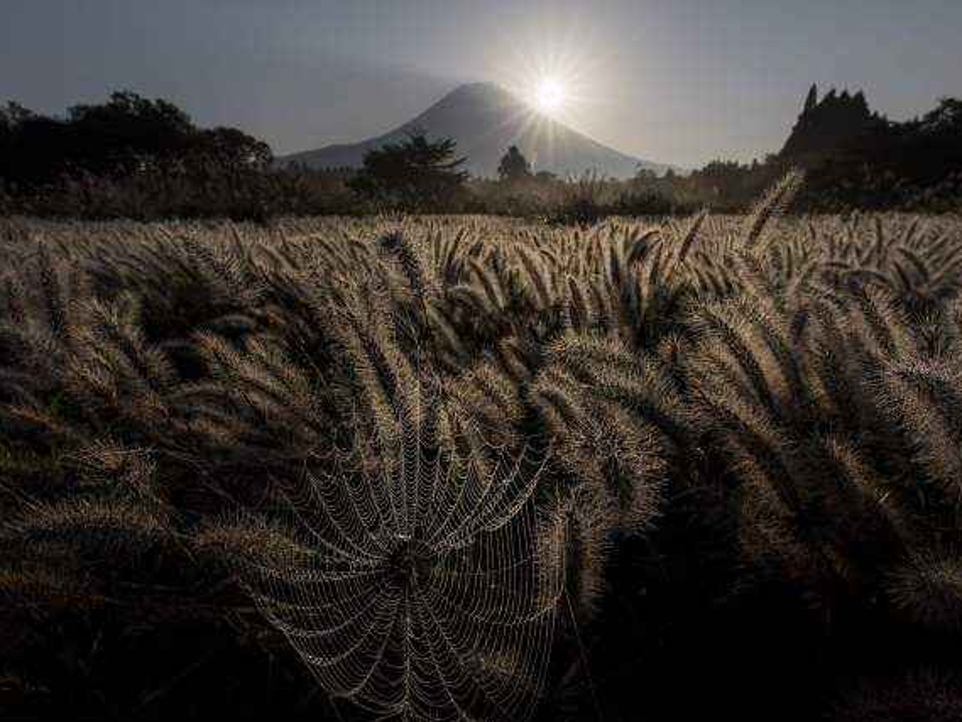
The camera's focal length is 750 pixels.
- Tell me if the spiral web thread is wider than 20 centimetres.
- yes
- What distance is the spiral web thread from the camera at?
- 58.6 centimetres
